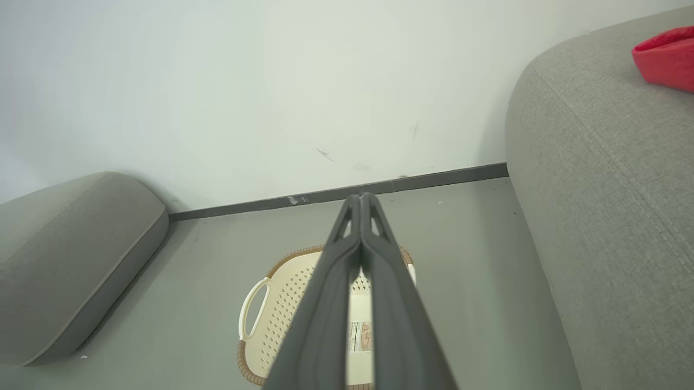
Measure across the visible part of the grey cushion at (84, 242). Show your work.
Physical size ≈ 50.3 cm
Opposite edges: (84, 176), (84, 341)
Size in the image = 341 - 176 = 165 px
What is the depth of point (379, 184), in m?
0.76
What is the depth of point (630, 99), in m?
0.23
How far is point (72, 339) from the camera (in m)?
0.68
